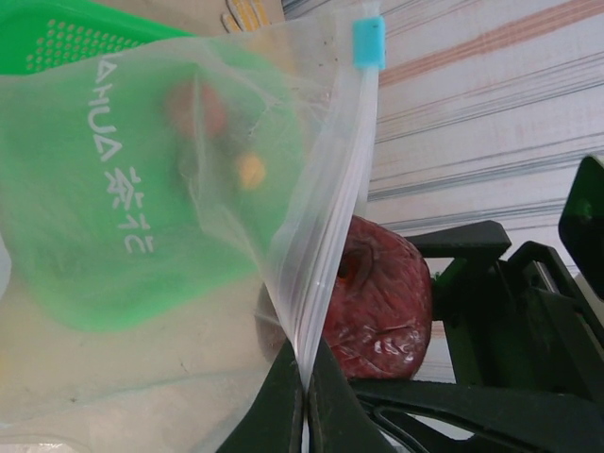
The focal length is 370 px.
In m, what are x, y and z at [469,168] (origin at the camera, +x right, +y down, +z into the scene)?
(0.318, -0.103, 0.680)

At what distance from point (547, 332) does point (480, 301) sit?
0.05 metres

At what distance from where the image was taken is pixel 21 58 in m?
0.29

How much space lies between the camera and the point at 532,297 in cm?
16.1

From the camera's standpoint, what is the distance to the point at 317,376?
0.229 ft

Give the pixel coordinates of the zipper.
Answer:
[344, 179]

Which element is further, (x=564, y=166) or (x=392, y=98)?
(x=392, y=98)

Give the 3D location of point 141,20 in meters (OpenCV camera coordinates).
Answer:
(-0.142, -0.184, 0.330)

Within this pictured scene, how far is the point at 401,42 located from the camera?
70.1 cm

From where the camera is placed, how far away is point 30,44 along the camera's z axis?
28.8cm

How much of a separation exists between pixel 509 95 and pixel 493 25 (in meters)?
0.12

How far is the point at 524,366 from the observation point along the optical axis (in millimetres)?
158

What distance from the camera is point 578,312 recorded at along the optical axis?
0.15 meters

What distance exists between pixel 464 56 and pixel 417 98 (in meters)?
0.10

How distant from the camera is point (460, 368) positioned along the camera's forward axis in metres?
0.20

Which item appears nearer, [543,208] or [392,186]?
[543,208]

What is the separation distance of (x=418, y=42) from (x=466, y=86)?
0.12 m
